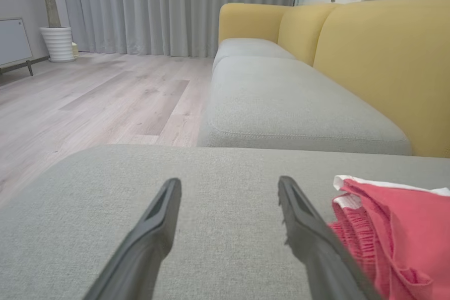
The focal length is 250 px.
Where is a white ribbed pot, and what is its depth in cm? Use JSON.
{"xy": [56, 36], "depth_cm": 271.3}
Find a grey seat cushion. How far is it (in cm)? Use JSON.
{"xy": [9, 284], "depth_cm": 21.2}
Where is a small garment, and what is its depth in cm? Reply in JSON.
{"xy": [403, 230], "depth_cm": 20.4}
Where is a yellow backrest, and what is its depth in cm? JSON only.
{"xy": [441, 58], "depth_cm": 59.6}
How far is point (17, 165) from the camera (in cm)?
100.7
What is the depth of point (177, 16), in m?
3.281
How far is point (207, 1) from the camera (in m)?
3.214
